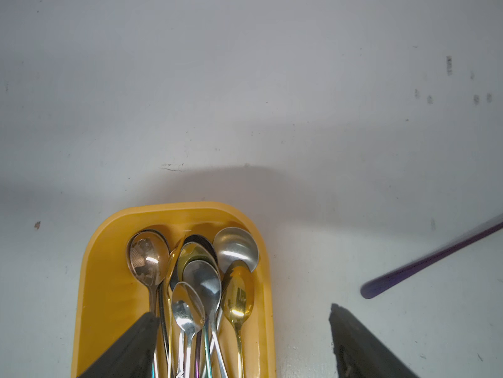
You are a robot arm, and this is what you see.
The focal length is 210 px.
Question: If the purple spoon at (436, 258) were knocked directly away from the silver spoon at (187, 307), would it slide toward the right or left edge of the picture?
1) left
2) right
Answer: 2

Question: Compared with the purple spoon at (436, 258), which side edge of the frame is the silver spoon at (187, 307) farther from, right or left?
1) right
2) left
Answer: 1

